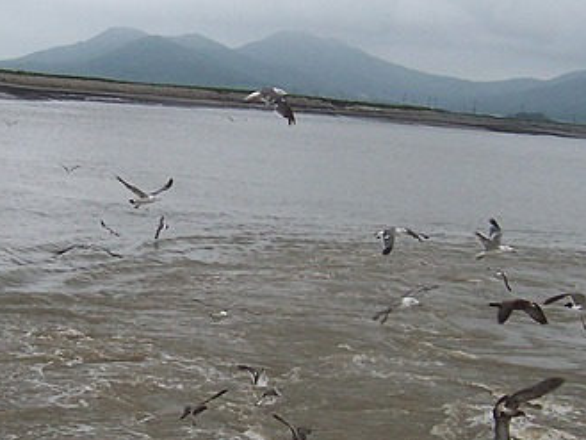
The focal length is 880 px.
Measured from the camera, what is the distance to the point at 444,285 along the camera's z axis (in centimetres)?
1806

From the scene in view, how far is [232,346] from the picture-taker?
12.2 metres

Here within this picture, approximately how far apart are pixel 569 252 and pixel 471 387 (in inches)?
524

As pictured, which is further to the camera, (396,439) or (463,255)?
(463,255)

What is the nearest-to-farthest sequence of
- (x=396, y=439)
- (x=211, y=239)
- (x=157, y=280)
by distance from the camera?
(x=396, y=439) < (x=157, y=280) < (x=211, y=239)

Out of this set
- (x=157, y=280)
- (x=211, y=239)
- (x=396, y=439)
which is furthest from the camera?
(x=211, y=239)

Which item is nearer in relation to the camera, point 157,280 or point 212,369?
point 212,369

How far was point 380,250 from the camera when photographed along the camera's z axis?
835 inches

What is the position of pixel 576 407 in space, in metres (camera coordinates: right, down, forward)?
(3.51, 2.36, 11.42)

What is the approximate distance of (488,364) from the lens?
42.4 ft

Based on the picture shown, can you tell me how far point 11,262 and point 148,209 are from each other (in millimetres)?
8329

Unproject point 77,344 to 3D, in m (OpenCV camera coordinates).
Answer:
(-2.90, 1.68, 11.51)

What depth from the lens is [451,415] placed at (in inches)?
415

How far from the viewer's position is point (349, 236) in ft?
76.1

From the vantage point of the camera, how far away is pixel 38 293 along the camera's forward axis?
13.8m

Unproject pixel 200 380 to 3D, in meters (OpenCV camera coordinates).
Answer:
(-1.15, 1.98, 10.69)

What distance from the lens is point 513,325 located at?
1571 cm

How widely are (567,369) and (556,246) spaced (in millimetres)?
12338

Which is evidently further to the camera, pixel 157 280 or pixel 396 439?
pixel 157 280

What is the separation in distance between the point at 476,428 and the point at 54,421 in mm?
4760

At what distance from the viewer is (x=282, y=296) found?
50.8ft

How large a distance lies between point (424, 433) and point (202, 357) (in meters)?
3.20

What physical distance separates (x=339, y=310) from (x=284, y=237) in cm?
700
